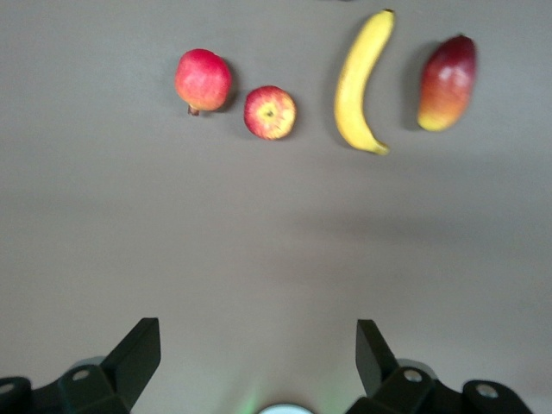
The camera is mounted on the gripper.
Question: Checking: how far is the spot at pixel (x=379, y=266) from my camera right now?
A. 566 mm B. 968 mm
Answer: A. 566 mm

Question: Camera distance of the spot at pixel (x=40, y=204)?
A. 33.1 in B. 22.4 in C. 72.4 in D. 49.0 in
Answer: B. 22.4 in

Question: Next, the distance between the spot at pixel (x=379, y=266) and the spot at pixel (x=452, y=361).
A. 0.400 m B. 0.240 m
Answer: B. 0.240 m

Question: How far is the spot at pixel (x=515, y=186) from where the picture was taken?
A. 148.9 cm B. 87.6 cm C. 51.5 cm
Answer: C. 51.5 cm

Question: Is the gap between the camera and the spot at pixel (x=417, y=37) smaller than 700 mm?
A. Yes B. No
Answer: A. Yes

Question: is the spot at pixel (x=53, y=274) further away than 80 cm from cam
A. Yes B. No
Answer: B. No

